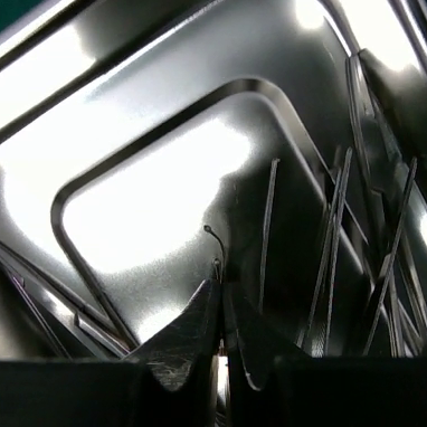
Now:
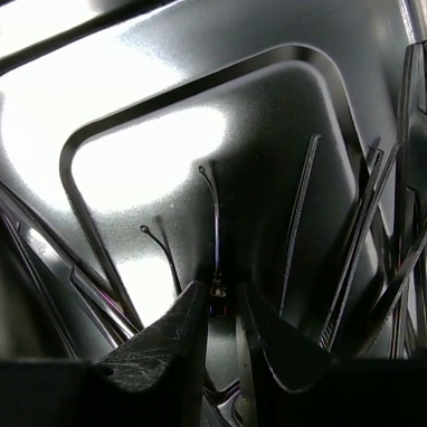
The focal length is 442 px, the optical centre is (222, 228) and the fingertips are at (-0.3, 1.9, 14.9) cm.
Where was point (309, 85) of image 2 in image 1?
[261, 112]
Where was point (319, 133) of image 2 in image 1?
[277, 157]
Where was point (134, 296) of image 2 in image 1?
[136, 333]
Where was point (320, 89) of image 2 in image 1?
[272, 114]
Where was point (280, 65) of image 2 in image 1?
[232, 98]
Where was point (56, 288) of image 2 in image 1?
[66, 337]
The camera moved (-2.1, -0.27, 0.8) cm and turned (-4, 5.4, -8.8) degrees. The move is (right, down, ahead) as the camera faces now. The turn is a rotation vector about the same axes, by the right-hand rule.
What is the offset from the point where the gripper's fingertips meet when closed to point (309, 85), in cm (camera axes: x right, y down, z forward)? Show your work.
Match in image 1: (261, 112)
Lens distortion: small
Corrected for the turn = (261, 112) rotated by (4, -5.4, 8.8) degrees = (240, 84)
Shift in x = 240 - 309 = -69 px
Pixels from centre = 240 - 222 = 18 px
Depth = (focal length * move right - pixels from centre * move ahead) / shift = (442 * (-2.1) - 18 * 0.8) / (-69) = (-928.2 - 14.4) / (-69) = -942.6 / (-69) = 13.7 cm
Right of the camera = (x - centre x) * depth / focal length = (309 - 222) * 13.7 / 442 = 2.7 cm
Down from the camera = (y - centre y) * depth / focal length = (85 - 228) * 13.7 / 442 = -4.4 cm
From the fingertips = (right, down, depth) - fingertips = (2.7, -4.4, 13.7) - (-0.3, 1.9, 14.9) = (3.0, -6.3, -1.2) cm
Between the fingers? no
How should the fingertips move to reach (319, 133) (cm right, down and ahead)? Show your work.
Match in image 1: (277, 157)
Lens distortion: small
Corrected for the turn = (277, 157) rotated by (4, -5.4, 8.8) degrees = (248, 132)
Shift in x = 248 - 319 = -71 px
Pixels from centre = 248 - 222 = 26 px
Depth = (focal length * move right - pixels from centre * move ahead) / shift = (442 * (-2.1) - 26 * 0.8) / (-71) = (-928.2 - 20.8) / (-71) = -949 / (-71) = 13.4 cm
Right of the camera = (x - centre x) * depth / focal length = (319 - 222) * 13.4 / 442 = 2.9 cm
Down from the camera = (y - centre y) * depth / focal length = (133 - 228) * 13.4 / 442 = -2.9 cm
From the fingertips = (right, down, depth) - fingertips = (2.9, -2.9, 13.4) - (-0.3, 1.9, 14.9) = (3.2, -4.8, -1.5) cm
Between the fingers? no
